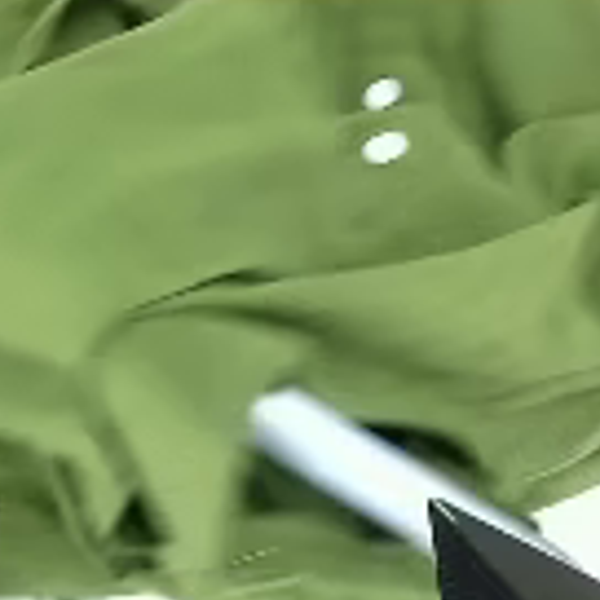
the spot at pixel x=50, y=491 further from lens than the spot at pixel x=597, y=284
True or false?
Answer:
true
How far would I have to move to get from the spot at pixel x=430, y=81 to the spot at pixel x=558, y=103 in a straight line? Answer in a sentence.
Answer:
A string stretched from the spot at pixel x=430, y=81 to the spot at pixel x=558, y=103 would measure 6.5 centimeters.
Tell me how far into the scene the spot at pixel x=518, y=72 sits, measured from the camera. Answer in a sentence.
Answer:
From the viewpoint of this photo, the spot at pixel x=518, y=72 is 49.8 centimeters away.
